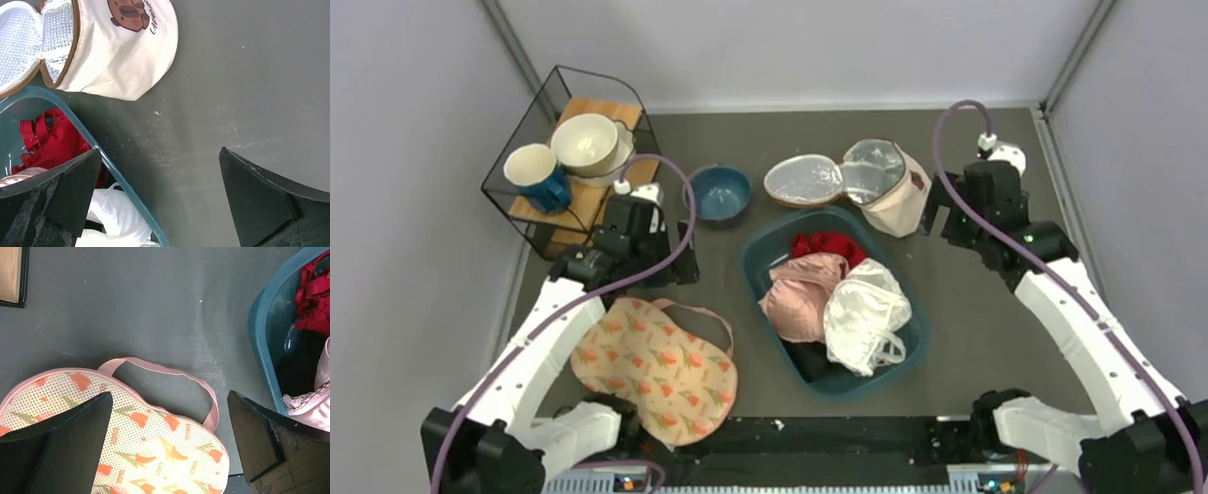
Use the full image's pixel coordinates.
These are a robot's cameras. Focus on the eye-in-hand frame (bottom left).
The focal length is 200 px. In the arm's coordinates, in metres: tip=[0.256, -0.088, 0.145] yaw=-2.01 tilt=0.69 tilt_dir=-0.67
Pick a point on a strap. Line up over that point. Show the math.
Strap: pixel (171, 371)
Where the gripper would land: (152, 366)
Gap right in the image ≈ 0.026 m
Gap up in the image ≈ -0.009 m
Image right, in the arm's axes = (cos(yaw), sin(yaw)) = (cos(-2.01), sin(-2.01)) = (-0.425, -0.905)
Image up, in the arm's axes = (-sin(yaw), cos(yaw)) = (0.905, -0.425)
Move = gap right × image right + gap up × image up = 0.026 × (-0.425, -0.905) + (-0.009) × (0.905, -0.425) = (-0.019, -0.020) m
Goal = tip + move = (0.256, -0.088) + (-0.019, -0.020) = (0.237, -0.108) m
Length of the move = √((-0.019)² + (-0.020)²) = 0.028 m
Lined up before the move (within 0.02 m)? 0.028 ≥ 0.02, so no
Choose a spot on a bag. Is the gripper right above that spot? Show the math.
Bag: pixel (154, 452)
Where the gripper would land: (152, 366)
Gap right in the image ≈ -0.004 m
Gap up in the image ≈ -0.107 m
Image right, in the arm's axes = (cos(yaw), sin(yaw)) = (cos(-2.01), sin(-2.01)) = (-0.425, -0.905)
Image up, in the arm's axes = (-sin(yaw), cos(yaw)) = (0.905, -0.425)
Move = gap right × image right + gap up × image up = -0.004 × (-0.425, -0.905) + (-0.107) × (0.905, -0.425) = (-0.095, 0.049) m
Goal = tip + move = (0.256, -0.088) + (-0.095, 0.049) = (0.161, -0.039) m
Length of the move = √((-0.095)² + 0.049²) = 0.107 m
Lined up (within 0.02 m)? 0.107 ≥ 0.02, so no
